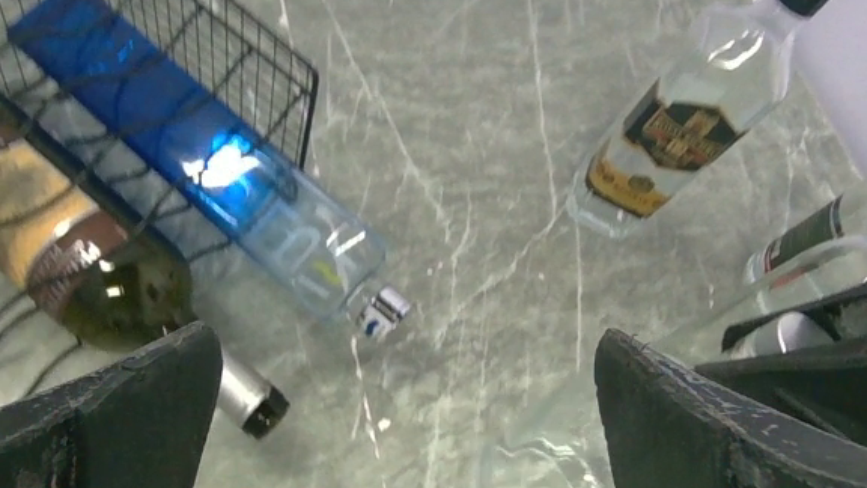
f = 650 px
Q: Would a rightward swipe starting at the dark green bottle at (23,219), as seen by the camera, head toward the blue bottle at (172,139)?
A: Yes.
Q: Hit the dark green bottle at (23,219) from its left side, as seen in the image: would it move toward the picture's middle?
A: Yes.
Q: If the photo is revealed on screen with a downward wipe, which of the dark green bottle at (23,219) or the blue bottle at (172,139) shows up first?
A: The blue bottle.
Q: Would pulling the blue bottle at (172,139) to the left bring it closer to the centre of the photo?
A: No.
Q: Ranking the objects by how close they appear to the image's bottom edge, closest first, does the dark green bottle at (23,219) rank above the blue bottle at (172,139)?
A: Yes.
